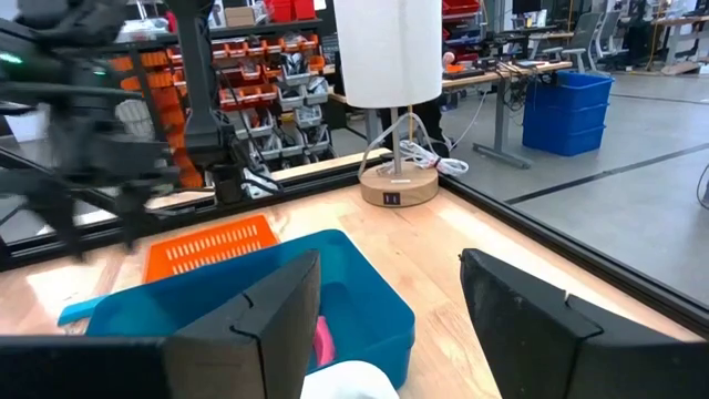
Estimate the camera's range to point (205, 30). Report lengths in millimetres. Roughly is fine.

565 millimetres

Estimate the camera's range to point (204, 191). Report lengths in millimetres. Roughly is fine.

688 millimetres

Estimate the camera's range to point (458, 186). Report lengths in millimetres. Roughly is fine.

629 millimetres

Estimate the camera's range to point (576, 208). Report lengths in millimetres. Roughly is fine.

2241 millimetres

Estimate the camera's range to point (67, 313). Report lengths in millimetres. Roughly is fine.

426 millimetres

